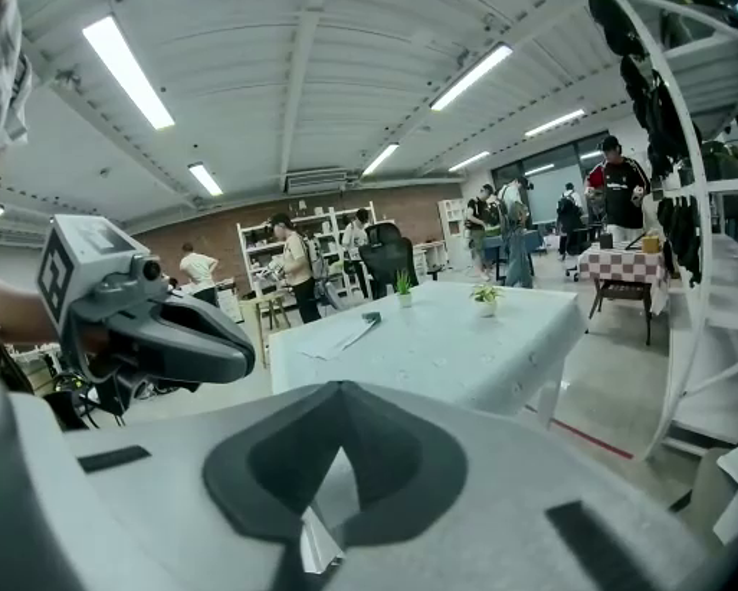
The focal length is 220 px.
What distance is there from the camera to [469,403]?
0.952 feet

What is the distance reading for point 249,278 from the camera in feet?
13.485

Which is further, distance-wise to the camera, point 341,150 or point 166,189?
point 341,150

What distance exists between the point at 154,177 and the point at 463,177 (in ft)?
22.016

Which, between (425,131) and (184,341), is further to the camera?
(425,131)

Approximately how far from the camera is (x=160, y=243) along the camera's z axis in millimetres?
3589

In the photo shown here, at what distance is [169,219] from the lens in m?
3.552

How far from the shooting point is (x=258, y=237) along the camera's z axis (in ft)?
13.668

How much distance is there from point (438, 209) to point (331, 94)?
4.106 metres

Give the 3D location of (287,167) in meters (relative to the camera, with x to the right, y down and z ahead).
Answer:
(-1.471, -2.362, 3.390)

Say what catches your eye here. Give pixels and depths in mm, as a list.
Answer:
- paper (314,344): 593 mm

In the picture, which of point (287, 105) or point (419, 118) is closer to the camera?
point (287, 105)

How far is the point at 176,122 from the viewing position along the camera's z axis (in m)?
1.444

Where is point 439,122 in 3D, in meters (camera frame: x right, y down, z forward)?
(1.348, -3.024, 3.140)

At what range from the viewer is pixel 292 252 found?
6.438ft

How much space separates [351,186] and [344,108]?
94.25 inches

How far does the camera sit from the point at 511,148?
4.273 meters

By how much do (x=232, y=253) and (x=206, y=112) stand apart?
318.1cm
